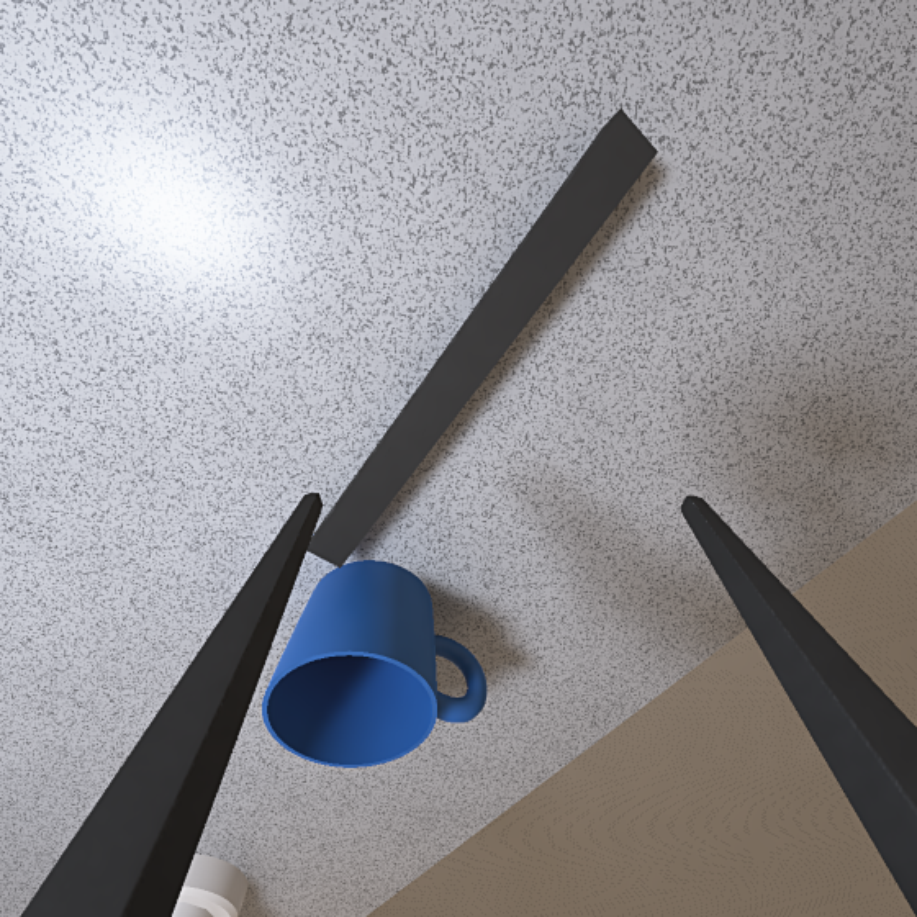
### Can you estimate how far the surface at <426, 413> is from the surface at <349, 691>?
about 15 centimetres

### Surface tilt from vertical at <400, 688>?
about 2 degrees

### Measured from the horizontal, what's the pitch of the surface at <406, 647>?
about 89 degrees

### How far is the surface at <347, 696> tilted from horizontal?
about 88 degrees

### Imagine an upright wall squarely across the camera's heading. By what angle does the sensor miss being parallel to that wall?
about 68 degrees

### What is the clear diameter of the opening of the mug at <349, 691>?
about 7 centimetres

